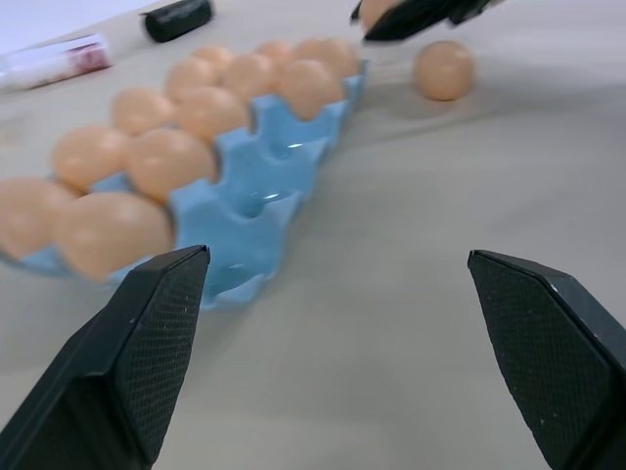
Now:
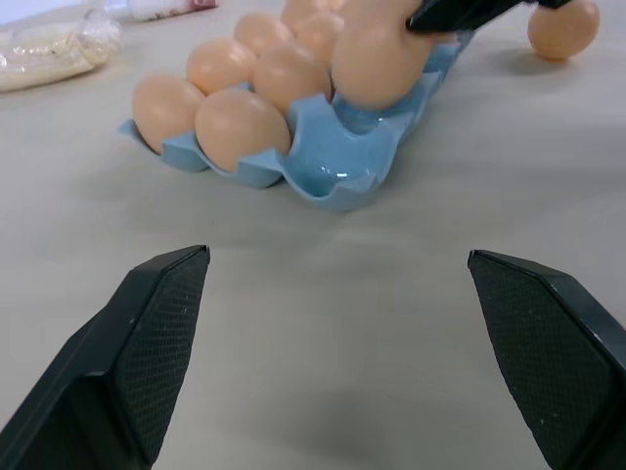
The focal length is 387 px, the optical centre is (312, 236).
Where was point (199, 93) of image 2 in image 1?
[65, 194]
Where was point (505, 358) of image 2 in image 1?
on the gripper
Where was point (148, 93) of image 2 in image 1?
[0, 204]
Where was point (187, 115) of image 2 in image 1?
[50, 223]
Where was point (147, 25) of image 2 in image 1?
[31, 93]
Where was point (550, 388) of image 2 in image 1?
on the gripper
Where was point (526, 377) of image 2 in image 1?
on the gripper
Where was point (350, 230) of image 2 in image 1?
[253, 326]
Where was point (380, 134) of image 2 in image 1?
[270, 219]
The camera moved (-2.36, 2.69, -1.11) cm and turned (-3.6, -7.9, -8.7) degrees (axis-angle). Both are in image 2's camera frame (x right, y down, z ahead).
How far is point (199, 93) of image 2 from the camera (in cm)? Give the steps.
Match in image 1: (65, 194)
Lens distortion: small
Without the rotation = (65, 194) rotated by (3.6, 7.9, 8.7) degrees = (142, 142)
Parallax in x = 142 − 199 = -57 px
Pixels from centre = 142 − 312 = -170 px
Depth = (focal length × move right − pixels from centre × move ahead) / parallax = (387 × (-2.36) − (-170) × (-1.11)) / (-57) = (-913.32 − 188.7) / (-57) = -1102.02 / (-57) = 19.3 cm
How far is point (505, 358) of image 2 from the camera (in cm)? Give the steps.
Match in image 1: it moves with the camera, so can't triangulate
Estimated depth ≈ 8.5 cm
